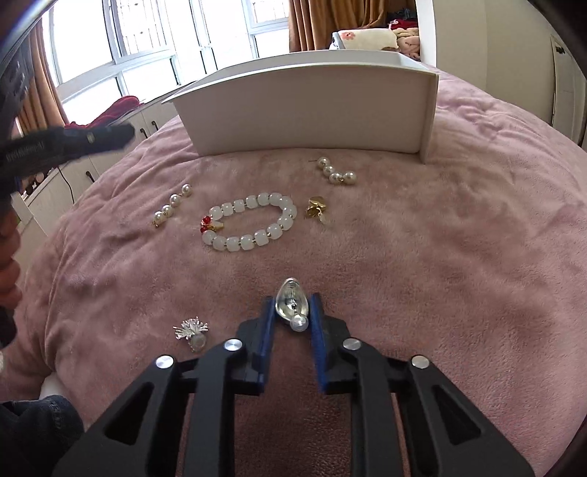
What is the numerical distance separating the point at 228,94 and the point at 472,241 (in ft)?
0.827

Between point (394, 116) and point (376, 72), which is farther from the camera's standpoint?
point (394, 116)

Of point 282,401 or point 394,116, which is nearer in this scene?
point 282,401

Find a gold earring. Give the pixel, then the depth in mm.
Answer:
(317, 209), 160 mm

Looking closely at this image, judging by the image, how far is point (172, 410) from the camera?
0.162 ft

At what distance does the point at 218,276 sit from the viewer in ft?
0.449

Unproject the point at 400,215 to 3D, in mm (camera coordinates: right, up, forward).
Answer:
(75, 20, 145)

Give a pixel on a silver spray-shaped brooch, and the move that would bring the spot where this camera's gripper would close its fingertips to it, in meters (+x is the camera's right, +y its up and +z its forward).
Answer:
(191,330), offset (-0.058, -0.012, -0.020)

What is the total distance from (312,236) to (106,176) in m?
0.407

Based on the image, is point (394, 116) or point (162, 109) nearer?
point (394, 116)

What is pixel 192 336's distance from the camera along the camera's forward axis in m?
0.108

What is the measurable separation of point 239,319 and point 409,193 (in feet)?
0.498

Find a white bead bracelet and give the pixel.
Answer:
(250, 228)

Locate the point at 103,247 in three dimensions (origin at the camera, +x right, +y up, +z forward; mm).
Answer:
(-203, -3, 178)

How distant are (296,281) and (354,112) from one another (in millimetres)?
173

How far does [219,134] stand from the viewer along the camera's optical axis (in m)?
0.239

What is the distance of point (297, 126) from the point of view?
0.216 meters

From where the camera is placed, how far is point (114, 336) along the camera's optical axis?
0.378ft

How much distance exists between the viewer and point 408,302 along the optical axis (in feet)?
0.349

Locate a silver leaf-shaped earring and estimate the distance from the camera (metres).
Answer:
(290, 299), 0.116 metres

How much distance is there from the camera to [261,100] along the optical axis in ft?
0.636
